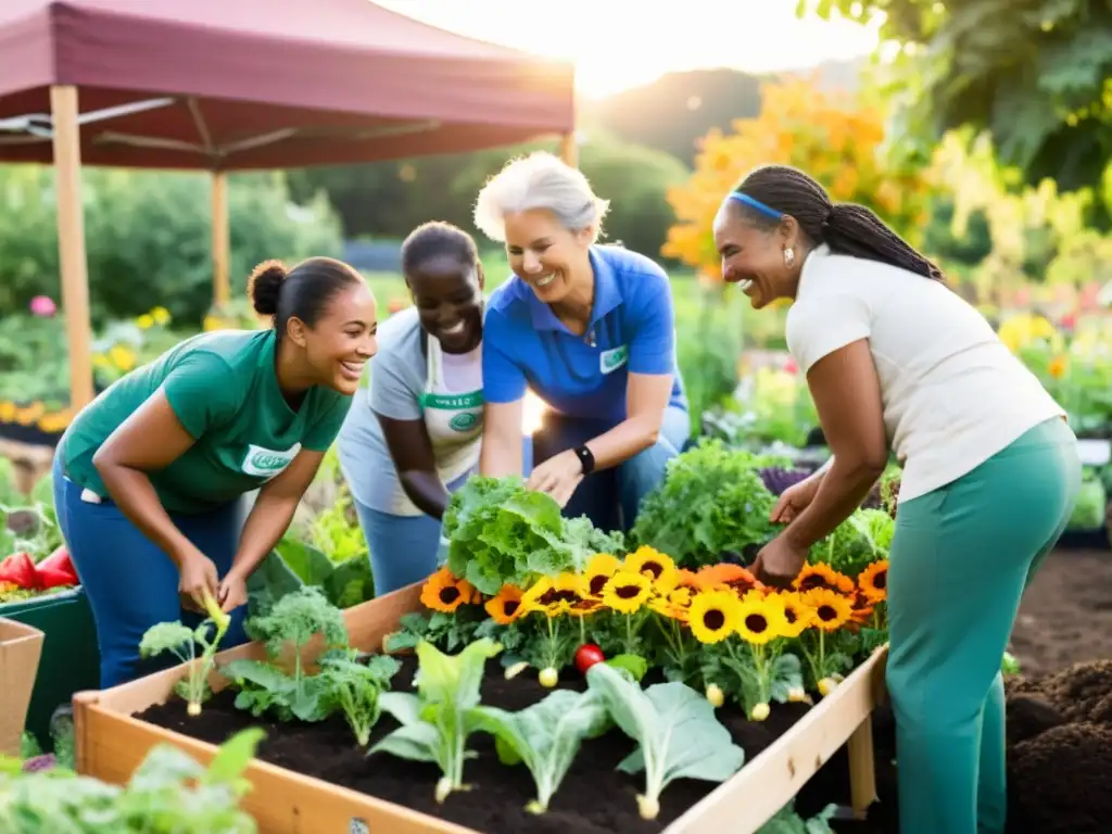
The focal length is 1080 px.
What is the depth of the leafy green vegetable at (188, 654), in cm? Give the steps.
Edges: (141, 638), (201, 712)
Real span ≈ 17.3 cm
Span in the image = √((201 − 141)² + (712 − 638)²) = 95 px
Distance from the camera = focal length × real span ÷ span in the image = 1080 × 17.3 ÷ 95 = 196.7 cm
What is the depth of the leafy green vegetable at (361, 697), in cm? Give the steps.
Edges: (394, 658), (359, 745)
Real span ≈ 16.8 cm
Span in the image = √((394 − 359)² + (745 − 658)²) = 94 px
Distance from the camera = focal length × real span ÷ span in the image = 1080 × 16.8 ÷ 94 = 193.0 cm
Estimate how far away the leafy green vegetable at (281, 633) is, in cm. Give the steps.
Edges: (305, 586), (305, 721)
Real span ≈ 25.4 cm
Span in the image = 721 − 586 = 135 px
Distance from the camera = focal length × real span ÷ span in the image = 1080 × 25.4 ÷ 135 = 203.2 cm
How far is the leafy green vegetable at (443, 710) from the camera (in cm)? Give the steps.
Edges: (484, 638), (440, 802)
Real span ≈ 26.8 cm
Span in the image = √((484 − 440)² + (802 − 638)²) = 170 px
Distance from the camera = focal length × real span ÷ span in the image = 1080 × 26.8 ÷ 170 = 170.3 cm
